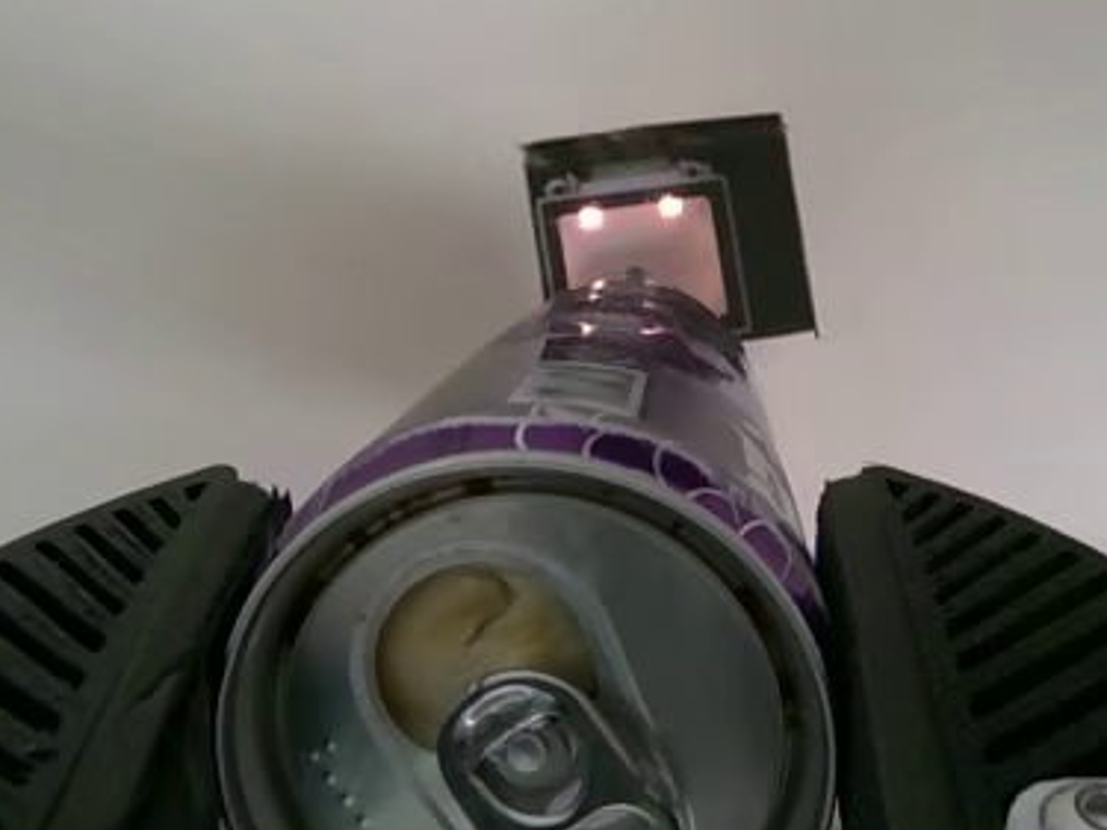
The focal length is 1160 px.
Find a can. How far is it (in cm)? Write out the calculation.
Location: (529, 748)
Edges: (223, 771), (817, 592)
Span in pixels = sqrt((817 - 223)**2 + (771 - 592)**2) = 620 px
Actual span ~ 5.5 cm
Depth = focal length * actual span / span in pixels = 1160 * 5.5 / 620 = 10.3 cm
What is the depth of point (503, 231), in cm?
30.2
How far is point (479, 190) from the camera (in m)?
0.302
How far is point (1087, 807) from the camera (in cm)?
7.0
